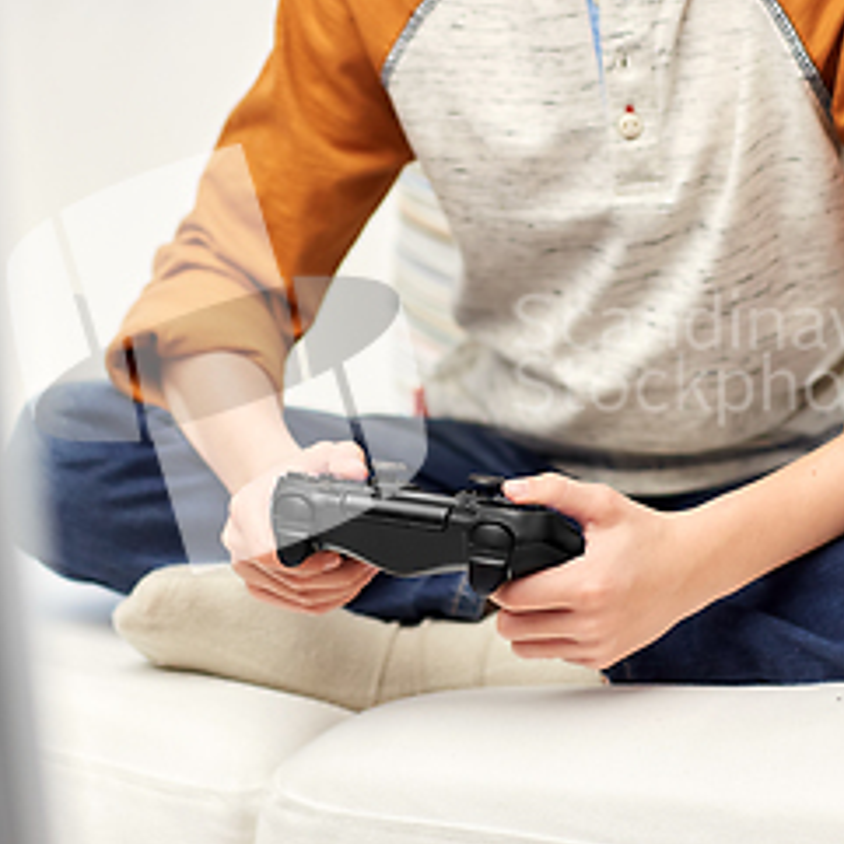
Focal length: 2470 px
Is it the case that the point at [649, 306] lies farther from the camera than the black game controller seen at [418, 527]? Reply YES or NO. YES
For this image, determine the depth of the point at [411, 530]. I'd estimate 3.7 feet.
camera to the point at [548, 15] distance pls It's about 4.4 feet away.
What's the length of the vector from the black game controller seen at [418, 527] to the point at [649, 306]? I'd say 0.9 feet.
Depth of the white sock seen at [320, 646] from the viewer? Estimated at 4.2 feet.
What is the distance between the camera and the point at [232, 341]? Depth: 4.3 feet.
